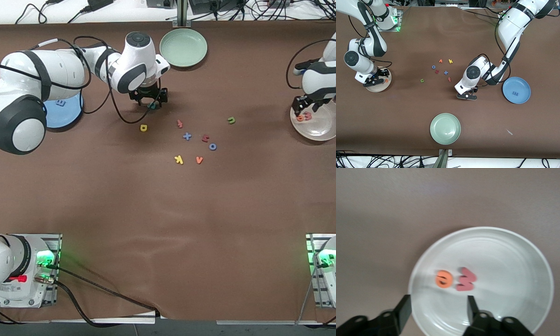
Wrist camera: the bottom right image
I'm trying to aim at the beige plate at (532, 273) — tell me the sideways and up/down shift. [centimetres] Use signs: + is right and down.
Answer:
+12.9, -2.7
What is the depth gap between the gripper fingertips and the beige plate at (532, 273), along the approach direction only in centimetres?
Answer:
2.9
